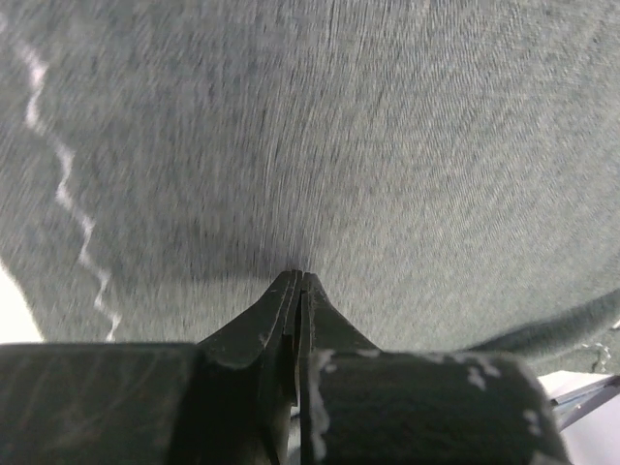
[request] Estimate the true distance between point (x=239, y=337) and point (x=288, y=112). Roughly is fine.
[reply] The real-world distance between point (x=239, y=337) and point (x=288, y=112) is approximately 6 centimeters.
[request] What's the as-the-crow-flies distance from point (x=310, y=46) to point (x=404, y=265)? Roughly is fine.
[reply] Straight-line distance, point (x=310, y=46) to point (x=404, y=265): 11 centimeters.
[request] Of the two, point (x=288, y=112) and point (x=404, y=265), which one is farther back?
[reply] Between point (x=288, y=112) and point (x=404, y=265), the object deeper in the scene is point (x=404, y=265).
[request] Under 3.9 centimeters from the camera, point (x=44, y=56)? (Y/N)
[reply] N
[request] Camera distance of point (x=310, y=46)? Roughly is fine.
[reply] In this image, the depth of point (x=310, y=46) is roughly 10 centimeters.
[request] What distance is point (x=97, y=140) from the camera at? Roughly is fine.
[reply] Point (x=97, y=140) appears at a camera distance of 10 centimeters.
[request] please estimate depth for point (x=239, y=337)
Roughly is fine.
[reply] The distance between the camera and point (x=239, y=337) comes out to 8 centimeters.
